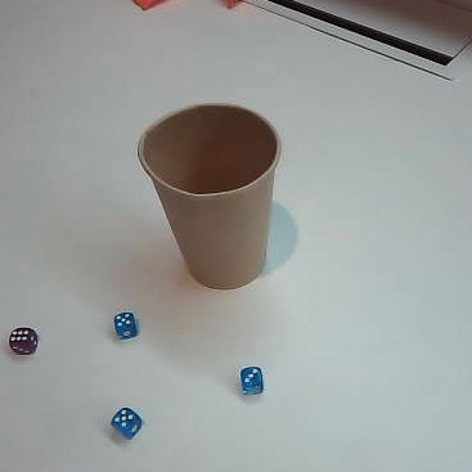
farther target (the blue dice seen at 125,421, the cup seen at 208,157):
The cup.
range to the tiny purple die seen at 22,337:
340 mm.
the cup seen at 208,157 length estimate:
104 mm.
